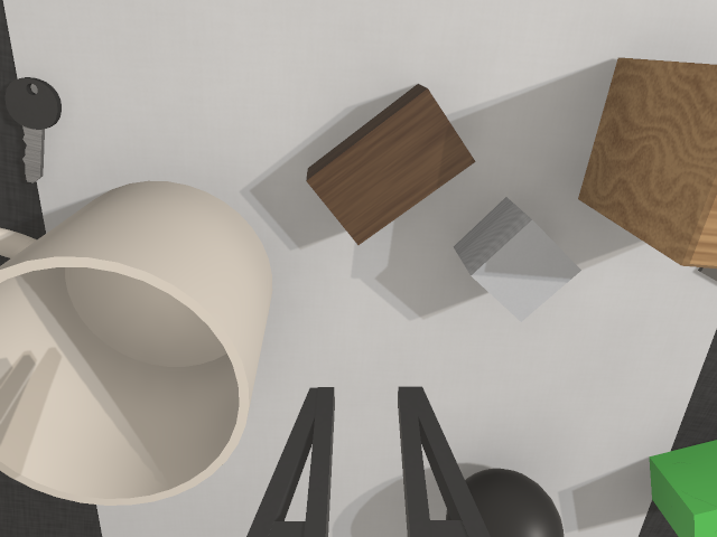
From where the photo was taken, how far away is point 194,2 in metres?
0.19

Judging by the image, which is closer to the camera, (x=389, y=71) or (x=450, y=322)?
(x=389, y=71)

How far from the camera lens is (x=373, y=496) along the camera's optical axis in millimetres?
289

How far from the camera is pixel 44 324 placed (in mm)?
206

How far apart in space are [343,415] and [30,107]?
18.8 cm

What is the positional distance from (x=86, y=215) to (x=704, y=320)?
272 mm

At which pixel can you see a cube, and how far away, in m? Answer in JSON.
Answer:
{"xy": [514, 260], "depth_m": 0.203}

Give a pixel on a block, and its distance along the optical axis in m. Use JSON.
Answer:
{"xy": [389, 165], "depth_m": 0.195}

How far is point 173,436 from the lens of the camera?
0.656 feet

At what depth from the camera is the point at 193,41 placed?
0.19 metres

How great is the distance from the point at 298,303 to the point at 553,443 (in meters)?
0.16

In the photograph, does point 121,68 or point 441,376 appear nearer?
point 121,68

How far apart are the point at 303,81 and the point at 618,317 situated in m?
0.18

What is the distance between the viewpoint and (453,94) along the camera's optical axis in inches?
8.13

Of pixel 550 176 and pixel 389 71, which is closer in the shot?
pixel 389 71

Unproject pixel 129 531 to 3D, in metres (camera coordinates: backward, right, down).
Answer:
(-0.289, -0.125, 0.143)

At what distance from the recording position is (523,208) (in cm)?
22.7

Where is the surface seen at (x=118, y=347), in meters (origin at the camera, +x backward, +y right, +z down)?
(-0.238, -0.108, 0.035)

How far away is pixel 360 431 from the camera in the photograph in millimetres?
270

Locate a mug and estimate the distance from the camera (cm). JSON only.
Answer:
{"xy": [129, 348], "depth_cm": 23.9}

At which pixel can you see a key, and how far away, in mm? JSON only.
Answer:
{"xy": [34, 119], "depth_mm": 198}

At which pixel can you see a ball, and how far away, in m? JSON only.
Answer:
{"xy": [513, 505], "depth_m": 0.245}
